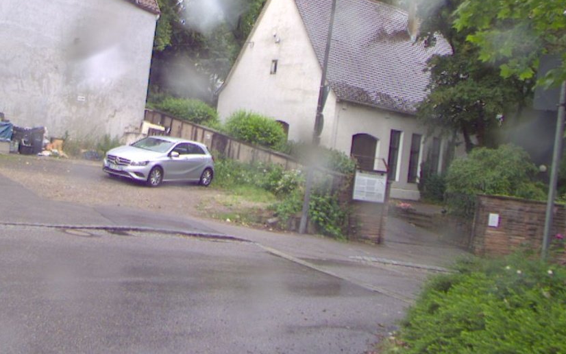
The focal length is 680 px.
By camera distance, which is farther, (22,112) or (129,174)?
(22,112)

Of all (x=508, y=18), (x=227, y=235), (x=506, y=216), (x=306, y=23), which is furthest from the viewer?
(x=306, y=23)

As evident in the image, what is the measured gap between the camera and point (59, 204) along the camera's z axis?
45.7 feet

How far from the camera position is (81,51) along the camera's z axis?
26.0m

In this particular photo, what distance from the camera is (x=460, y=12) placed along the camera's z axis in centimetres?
754

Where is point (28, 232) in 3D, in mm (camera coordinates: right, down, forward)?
(-3974, 854, 10160)

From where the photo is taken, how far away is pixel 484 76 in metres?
31.9

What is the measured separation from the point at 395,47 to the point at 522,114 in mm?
7552

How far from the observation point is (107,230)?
12.3 m

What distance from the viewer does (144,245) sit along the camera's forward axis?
11.2 metres

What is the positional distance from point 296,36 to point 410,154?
7.75 meters

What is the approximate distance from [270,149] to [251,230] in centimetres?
722

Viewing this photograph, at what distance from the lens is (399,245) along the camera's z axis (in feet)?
70.1

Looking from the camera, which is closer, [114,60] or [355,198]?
[355,198]

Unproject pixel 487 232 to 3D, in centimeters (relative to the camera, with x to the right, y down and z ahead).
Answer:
(603, 159, 2235)

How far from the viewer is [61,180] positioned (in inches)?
700

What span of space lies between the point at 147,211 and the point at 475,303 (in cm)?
1146

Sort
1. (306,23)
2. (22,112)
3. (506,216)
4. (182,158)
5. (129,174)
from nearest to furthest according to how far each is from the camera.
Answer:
(129,174) → (182,158) → (506,216) → (22,112) → (306,23)

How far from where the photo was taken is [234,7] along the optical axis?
60.7m

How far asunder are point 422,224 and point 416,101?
445 inches

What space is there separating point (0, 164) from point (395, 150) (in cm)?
2043

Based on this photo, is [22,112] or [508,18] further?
[22,112]

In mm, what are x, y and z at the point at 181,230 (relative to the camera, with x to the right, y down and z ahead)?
(-2143, 1080, 14153)
